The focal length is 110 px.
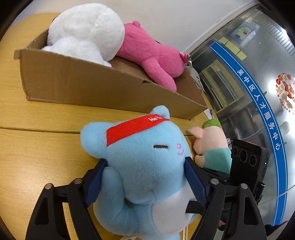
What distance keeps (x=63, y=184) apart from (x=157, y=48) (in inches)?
14.85

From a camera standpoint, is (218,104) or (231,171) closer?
(231,171)

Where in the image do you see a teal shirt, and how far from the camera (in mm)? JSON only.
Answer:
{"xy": [218, 159], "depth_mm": 218}

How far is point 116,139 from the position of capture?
4.06 inches

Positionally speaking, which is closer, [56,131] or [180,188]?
[180,188]

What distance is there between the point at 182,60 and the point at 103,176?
0.391 metres

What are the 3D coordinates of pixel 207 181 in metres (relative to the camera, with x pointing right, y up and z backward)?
(0.047, -0.041, -0.070)

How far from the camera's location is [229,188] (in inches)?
2.45

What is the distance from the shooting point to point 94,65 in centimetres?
10.3

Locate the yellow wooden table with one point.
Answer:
(37, 148)

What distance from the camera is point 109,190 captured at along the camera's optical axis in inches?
3.30

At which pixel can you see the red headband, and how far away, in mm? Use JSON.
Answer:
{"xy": [134, 128], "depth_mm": 108}

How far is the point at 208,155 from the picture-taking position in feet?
0.776

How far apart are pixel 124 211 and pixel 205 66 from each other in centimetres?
114.9

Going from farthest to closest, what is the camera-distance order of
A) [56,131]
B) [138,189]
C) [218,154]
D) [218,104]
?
[218,104], [218,154], [56,131], [138,189]

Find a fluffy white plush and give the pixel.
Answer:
[84, 31]

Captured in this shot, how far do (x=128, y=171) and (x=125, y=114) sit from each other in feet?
0.465

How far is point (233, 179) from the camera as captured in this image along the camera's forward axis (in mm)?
138

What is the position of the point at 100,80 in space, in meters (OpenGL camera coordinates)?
(-0.058, 0.059, -0.131)

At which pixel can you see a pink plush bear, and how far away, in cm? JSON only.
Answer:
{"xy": [153, 55], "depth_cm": 28.2}

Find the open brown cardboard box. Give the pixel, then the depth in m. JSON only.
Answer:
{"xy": [77, 81], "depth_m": 0.115}

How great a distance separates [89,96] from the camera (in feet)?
0.499

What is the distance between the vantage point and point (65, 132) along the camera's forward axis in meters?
0.136
